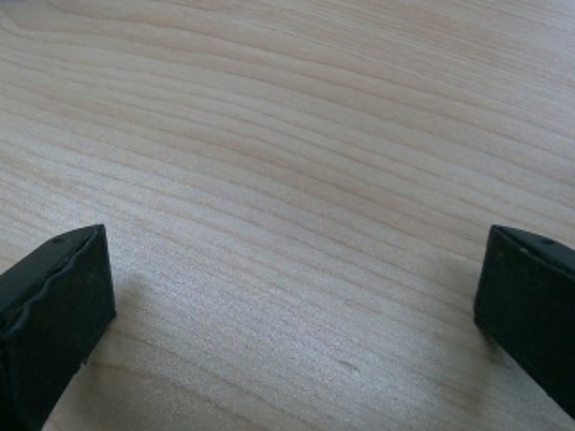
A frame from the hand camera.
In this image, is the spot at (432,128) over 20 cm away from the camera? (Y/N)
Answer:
N
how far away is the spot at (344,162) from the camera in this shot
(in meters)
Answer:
~0.117 m
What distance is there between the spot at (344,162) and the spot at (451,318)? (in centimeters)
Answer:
~5.1 cm
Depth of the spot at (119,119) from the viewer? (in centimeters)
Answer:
~12.0 cm
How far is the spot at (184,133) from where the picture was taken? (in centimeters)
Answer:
~11.9 cm
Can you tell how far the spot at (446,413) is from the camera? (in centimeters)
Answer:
~8.7 cm
